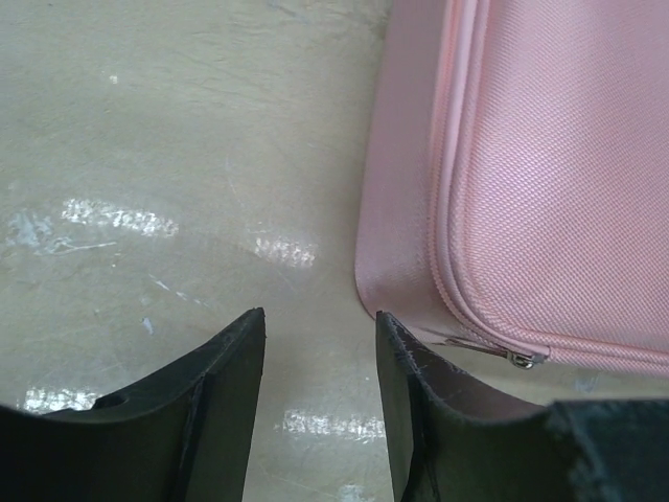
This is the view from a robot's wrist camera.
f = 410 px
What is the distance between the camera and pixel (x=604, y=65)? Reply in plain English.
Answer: Judging by eye, pixel (x=604, y=65) is 16 cm from the camera.
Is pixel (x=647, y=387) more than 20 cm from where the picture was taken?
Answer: yes
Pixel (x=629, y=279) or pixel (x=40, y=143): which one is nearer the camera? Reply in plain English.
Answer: Looking at pixel (x=629, y=279) and pixel (x=40, y=143), the camera sits closer to pixel (x=629, y=279).
